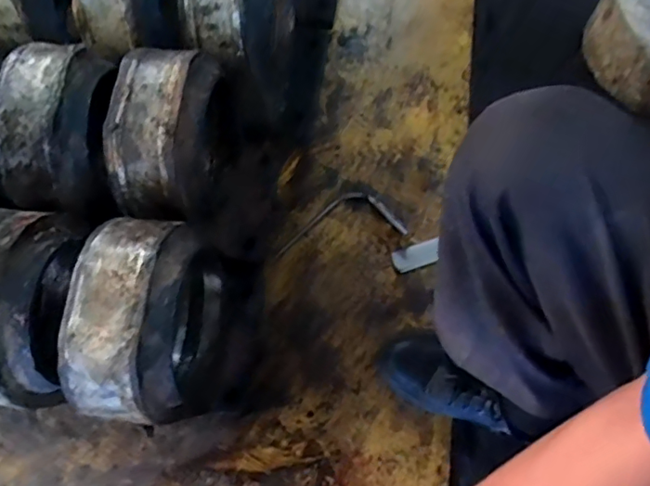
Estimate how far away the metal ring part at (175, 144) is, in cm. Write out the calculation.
Opposite edges: (166, 49), (166, 219)
Physical size ≈ 21.8 cm
Apparent size = 219 - 49 = 170 px
Focal length ≈ 520 px
Distance = focal length * physical size / apparent size = 520 * 21.8 / 170 = 66.7 cm
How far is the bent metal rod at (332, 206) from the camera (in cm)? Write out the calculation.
Opposite edges: (275, 255), (408, 232)
Physical size ≈ 21.8 cm
Apparent size = sqrt((408 - 275)^2 + (255 - 232)^2) = 135 px
Distance = focal length * physical size / apparent size = 520 * 21.8 / 135 = 84.0 cm
